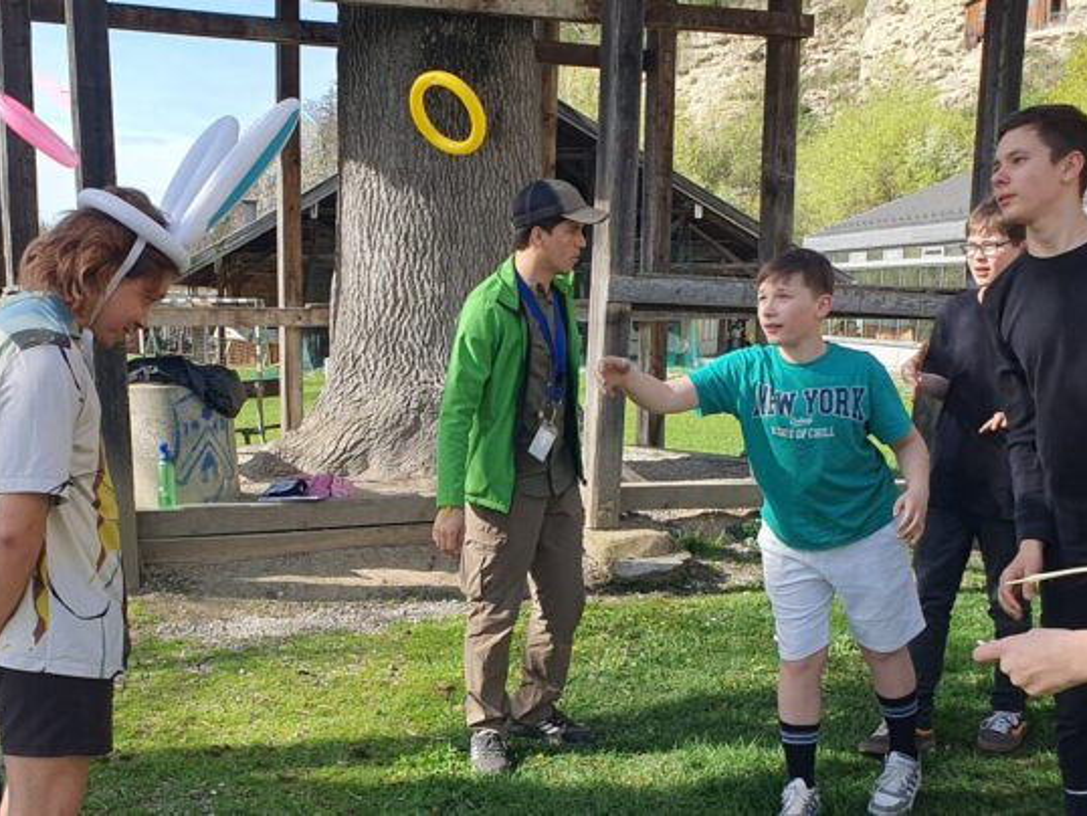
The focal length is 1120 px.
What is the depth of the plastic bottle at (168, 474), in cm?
622.7
